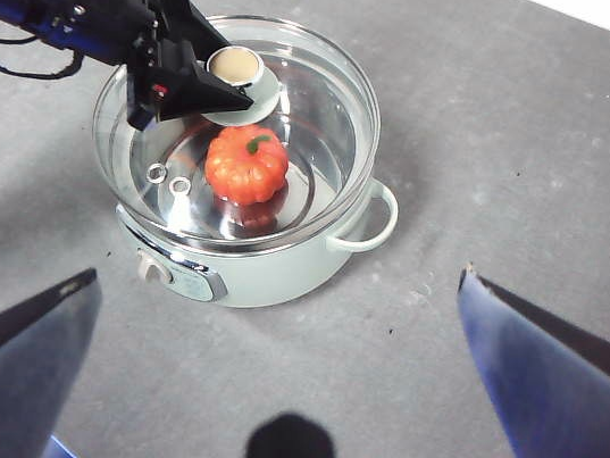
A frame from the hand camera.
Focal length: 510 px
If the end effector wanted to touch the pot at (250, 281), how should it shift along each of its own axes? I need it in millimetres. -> left: 25; down: 159; forward: 254
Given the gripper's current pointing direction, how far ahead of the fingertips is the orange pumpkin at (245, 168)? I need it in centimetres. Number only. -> 32.9
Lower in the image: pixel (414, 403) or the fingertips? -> Pixel (414, 403)
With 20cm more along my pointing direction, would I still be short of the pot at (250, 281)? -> Yes
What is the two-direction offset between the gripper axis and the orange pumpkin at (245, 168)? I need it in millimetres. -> left: 32; down: 85
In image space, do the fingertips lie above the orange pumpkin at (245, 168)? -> No
